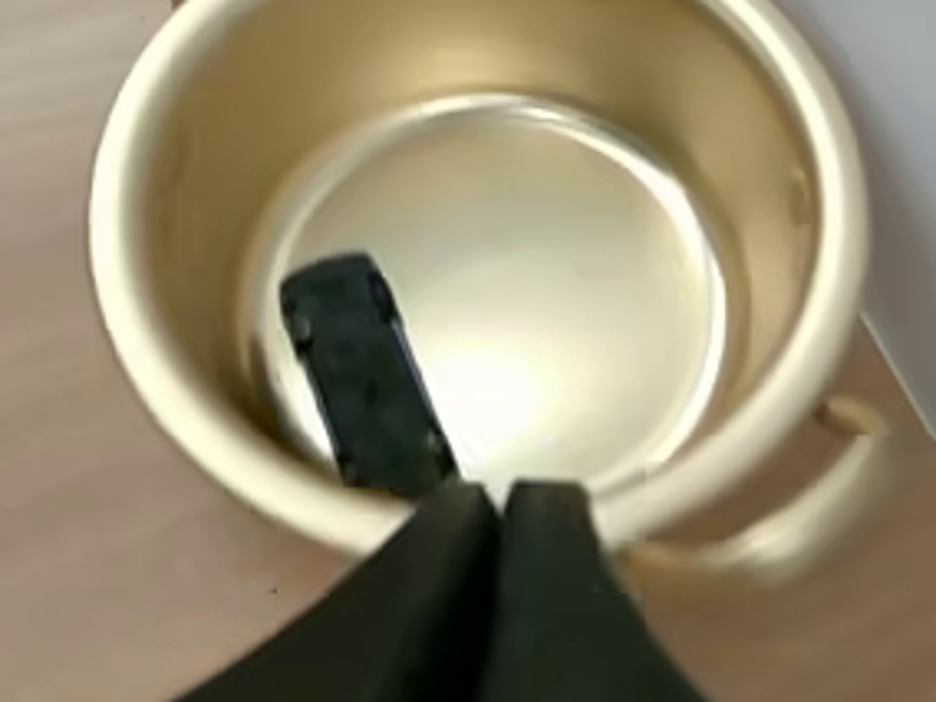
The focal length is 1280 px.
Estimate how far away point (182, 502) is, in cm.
30.7
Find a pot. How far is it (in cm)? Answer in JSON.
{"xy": [502, 90], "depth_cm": 34.9}
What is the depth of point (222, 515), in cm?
30.6
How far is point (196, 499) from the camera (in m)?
0.307
